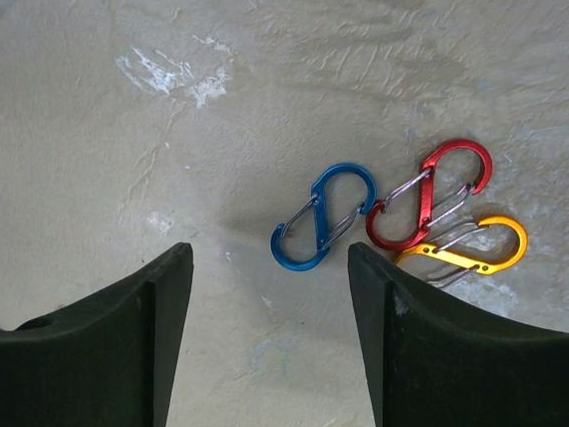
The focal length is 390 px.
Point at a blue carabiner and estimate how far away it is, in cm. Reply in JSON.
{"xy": [324, 236], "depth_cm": 15.8}
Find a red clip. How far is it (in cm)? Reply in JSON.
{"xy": [428, 165], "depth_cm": 13.8}
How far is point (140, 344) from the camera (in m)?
0.09
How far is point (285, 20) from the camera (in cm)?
13.7
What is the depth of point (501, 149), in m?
0.14
